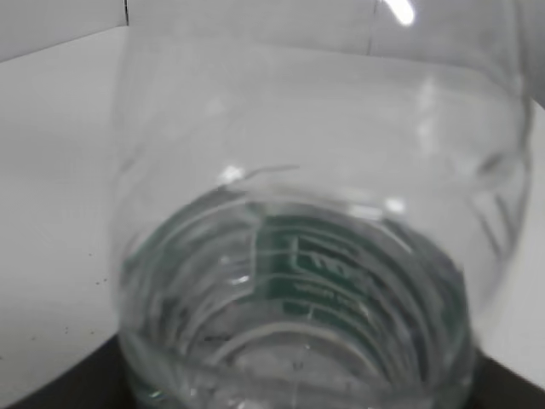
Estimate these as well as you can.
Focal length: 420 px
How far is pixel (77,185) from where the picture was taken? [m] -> It's 0.252 meters away.
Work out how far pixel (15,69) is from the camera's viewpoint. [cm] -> Around 43.0 centimeters.
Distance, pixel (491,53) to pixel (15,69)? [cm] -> The distance is about 57.7 centimeters.
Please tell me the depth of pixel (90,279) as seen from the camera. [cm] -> Looks like 18.5 centimeters.
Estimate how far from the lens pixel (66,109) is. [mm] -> 355 millimeters, roughly.
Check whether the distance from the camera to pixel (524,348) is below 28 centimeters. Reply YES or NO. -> YES
